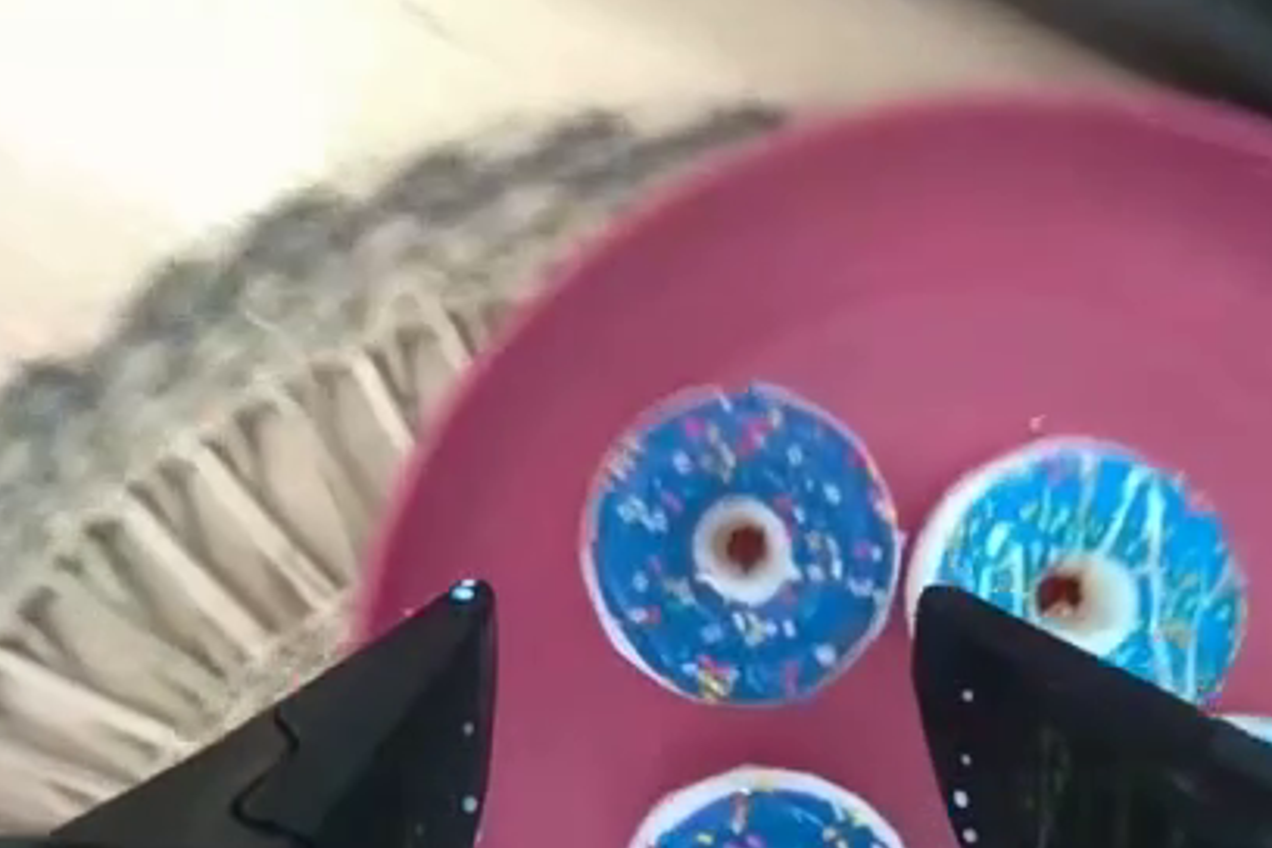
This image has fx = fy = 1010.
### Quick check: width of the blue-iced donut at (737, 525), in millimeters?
49 mm

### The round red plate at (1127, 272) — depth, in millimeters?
154 mm

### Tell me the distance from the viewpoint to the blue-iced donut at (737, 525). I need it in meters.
0.156 m

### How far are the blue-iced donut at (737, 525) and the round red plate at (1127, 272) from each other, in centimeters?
7.1 cm

